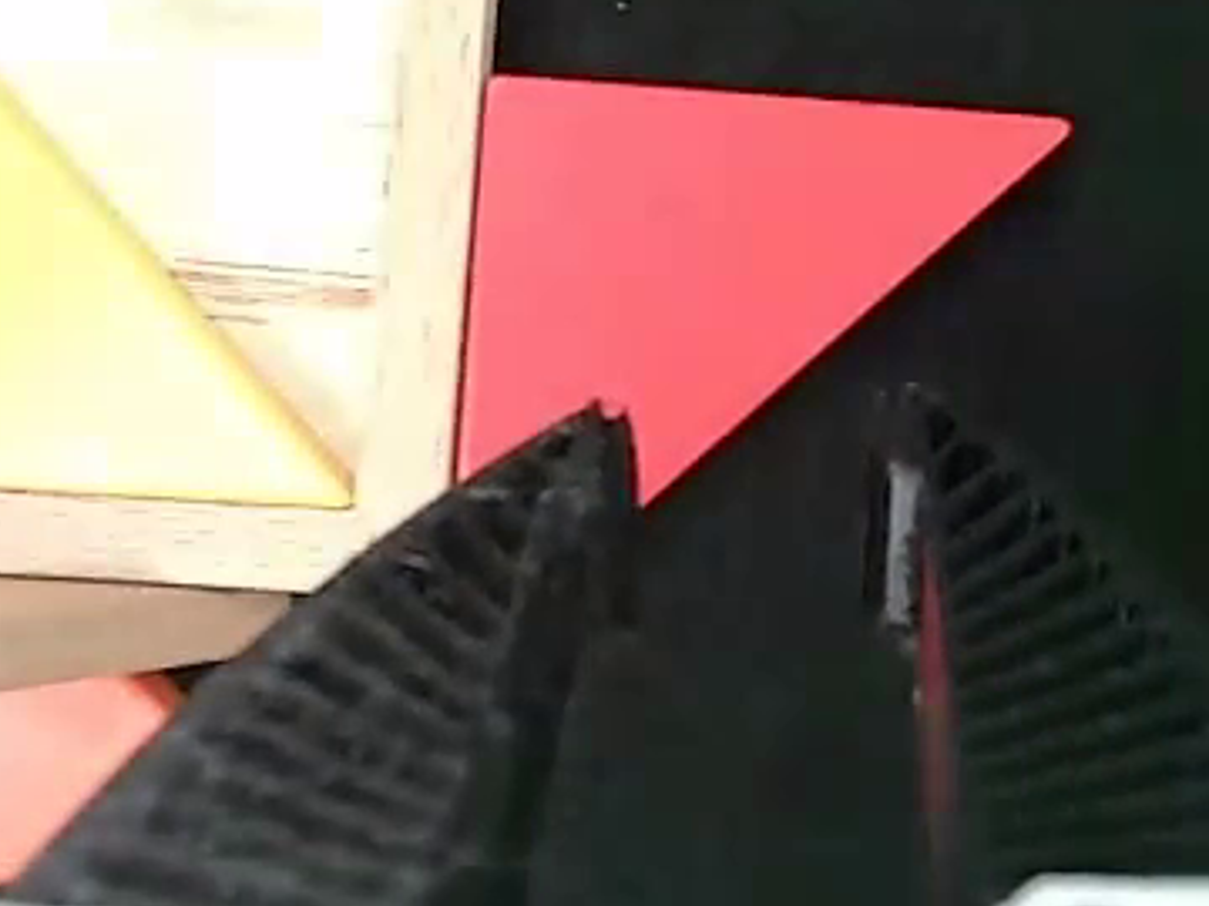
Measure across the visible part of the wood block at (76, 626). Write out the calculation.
Real size: about 1.1 cm
Opposite edges: (74, 680), (79, 583)
Apparent size = sqrt((79 - 74)^2 + (680 - 583)^2) = 97 px
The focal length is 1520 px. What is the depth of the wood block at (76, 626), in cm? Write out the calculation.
Distance = focal length * real size / apparent size = 1520 * 1.1 / 97 = 17.2 cm
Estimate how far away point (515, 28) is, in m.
0.185
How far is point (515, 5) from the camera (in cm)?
18.5
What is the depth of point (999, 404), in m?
0.186
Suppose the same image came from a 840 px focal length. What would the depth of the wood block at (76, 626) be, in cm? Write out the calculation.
Distance = focal length * real size / apparent size = 840 * 1.1 / 97 = 9.5 cm
